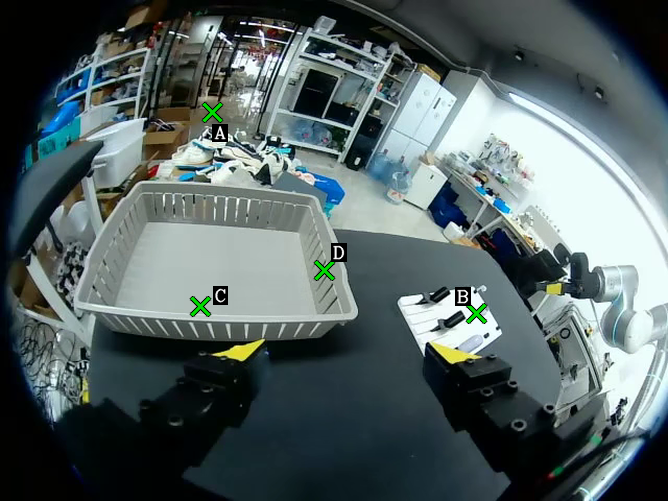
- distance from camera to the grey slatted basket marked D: 0.312 m
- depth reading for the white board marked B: 0.448 m
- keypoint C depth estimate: 0.241 m
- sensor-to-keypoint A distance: 2.952 m
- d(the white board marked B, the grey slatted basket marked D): 0.377 m
